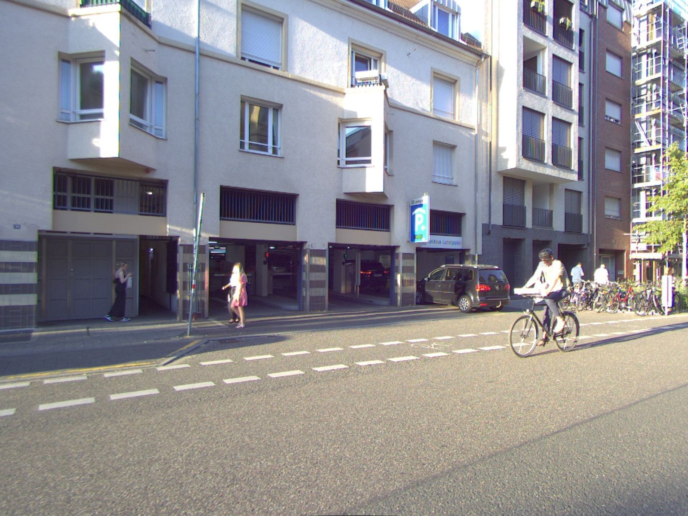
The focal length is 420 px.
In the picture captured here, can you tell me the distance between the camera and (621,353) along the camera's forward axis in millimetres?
7274

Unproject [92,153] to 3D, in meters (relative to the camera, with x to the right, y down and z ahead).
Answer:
(-6.09, -2.44, 10.46)

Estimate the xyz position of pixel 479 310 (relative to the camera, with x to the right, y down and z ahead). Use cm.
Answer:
(480, 177, 1479)

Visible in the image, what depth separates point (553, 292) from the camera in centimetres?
763

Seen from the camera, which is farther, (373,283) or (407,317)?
(373,283)

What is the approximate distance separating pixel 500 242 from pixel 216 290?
44.9ft

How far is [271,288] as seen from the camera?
19.2 m

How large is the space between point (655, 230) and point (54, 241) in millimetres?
21920

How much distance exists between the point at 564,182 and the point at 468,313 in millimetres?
12755

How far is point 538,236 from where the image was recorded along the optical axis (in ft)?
72.5

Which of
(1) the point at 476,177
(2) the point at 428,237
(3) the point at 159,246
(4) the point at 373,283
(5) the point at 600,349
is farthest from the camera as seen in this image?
(4) the point at 373,283

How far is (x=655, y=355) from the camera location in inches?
273

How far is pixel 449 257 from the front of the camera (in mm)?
19709

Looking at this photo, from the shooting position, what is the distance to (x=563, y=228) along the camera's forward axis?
22576 millimetres

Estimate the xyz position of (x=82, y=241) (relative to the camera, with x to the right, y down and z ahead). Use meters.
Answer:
(-7.33, -0.45, 12.07)

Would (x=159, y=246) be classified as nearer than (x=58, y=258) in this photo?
No

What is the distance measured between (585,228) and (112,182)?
909 inches

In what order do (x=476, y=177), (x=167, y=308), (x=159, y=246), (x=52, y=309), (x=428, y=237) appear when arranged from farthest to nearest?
(x=476, y=177) > (x=428, y=237) > (x=159, y=246) > (x=167, y=308) > (x=52, y=309)

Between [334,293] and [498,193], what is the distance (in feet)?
29.0

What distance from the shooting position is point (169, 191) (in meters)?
11.9

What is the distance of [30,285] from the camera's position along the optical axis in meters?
10.3

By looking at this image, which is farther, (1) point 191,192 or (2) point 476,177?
(2) point 476,177

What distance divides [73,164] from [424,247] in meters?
15.1
